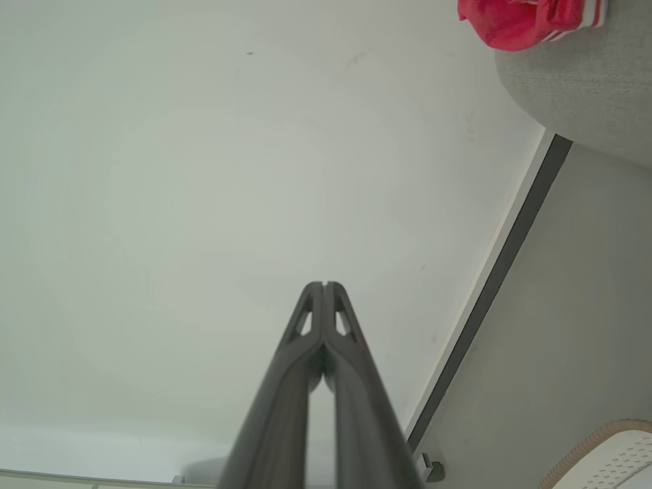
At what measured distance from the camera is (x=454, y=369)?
0.873m

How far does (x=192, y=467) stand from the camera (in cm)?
101.3

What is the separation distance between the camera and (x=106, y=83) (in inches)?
21.19

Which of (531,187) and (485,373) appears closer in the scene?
(531,187)

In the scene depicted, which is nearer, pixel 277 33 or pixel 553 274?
pixel 277 33

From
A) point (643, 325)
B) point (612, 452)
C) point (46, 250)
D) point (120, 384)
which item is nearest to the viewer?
point (612, 452)

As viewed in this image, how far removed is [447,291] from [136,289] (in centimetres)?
68.6

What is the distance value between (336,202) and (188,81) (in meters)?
0.313

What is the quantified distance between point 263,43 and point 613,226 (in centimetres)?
61.9

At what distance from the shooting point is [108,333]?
752mm

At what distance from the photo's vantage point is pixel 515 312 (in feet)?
2.309

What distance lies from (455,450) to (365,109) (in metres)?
0.848

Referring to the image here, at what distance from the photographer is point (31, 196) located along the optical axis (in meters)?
0.605

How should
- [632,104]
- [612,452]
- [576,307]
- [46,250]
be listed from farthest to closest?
[46,250] > [576,307] > [612,452] > [632,104]

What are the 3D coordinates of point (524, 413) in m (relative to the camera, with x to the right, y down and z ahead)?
(0.395, 0.335, 0.627)

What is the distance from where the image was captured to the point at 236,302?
0.737m

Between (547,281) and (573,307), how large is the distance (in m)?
0.076

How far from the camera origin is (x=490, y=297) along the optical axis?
0.771 m

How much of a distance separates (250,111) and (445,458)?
0.968 metres

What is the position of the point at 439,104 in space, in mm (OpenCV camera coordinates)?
(192, -238, 584)

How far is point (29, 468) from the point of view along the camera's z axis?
0.957 m

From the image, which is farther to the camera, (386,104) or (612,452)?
(386,104)

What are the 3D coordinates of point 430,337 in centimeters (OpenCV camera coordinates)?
(26.1, 23.3, 82.1)
